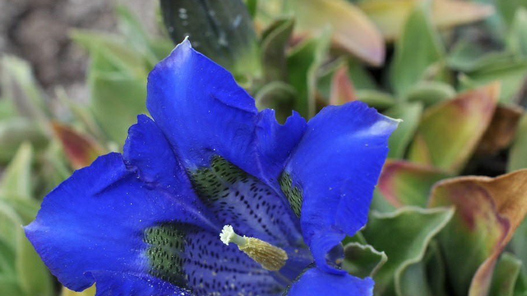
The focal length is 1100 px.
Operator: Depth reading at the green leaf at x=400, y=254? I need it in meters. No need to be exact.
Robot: 0.17 m
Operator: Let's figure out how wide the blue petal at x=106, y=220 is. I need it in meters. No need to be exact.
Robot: 0.02 m
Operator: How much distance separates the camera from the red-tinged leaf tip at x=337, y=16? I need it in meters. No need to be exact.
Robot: 0.21 m
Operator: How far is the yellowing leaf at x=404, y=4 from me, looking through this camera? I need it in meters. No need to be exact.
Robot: 0.22 m
